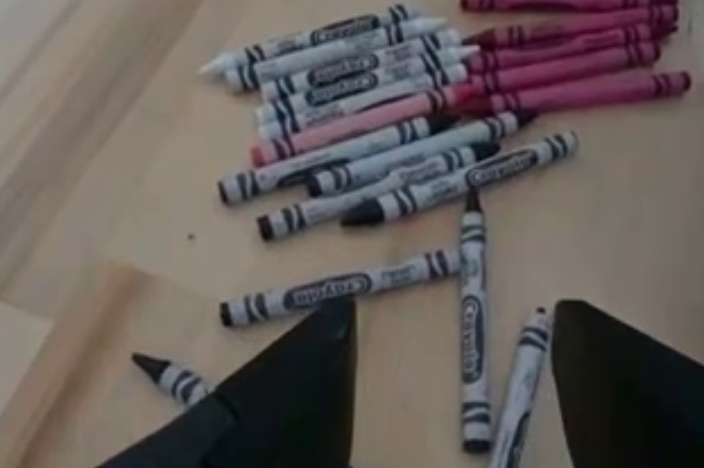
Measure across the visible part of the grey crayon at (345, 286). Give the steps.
Real size ≈ 7.9 cm
Edges: (219, 316), (457, 260)
Size in pixels = √((457 - 219)² + (316 - 260)²) = 244 px
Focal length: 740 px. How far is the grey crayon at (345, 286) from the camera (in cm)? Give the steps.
Depth = focal length × real size / size in pixels = 740 × 7.9 / 244 = 24.0 cm
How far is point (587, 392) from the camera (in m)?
0.092
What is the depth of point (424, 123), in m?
0.269
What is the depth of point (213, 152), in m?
0.268
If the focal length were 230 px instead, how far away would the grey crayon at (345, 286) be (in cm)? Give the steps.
Depth = focal length × real size / size in pixels = 230 × 7.9 / 244 = 7.4 cm
